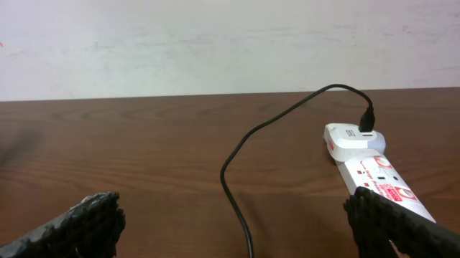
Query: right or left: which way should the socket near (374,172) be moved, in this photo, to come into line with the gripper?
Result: Left.
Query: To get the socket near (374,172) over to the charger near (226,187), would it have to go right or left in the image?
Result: Left.
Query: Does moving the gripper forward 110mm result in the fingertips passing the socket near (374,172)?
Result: Nope.
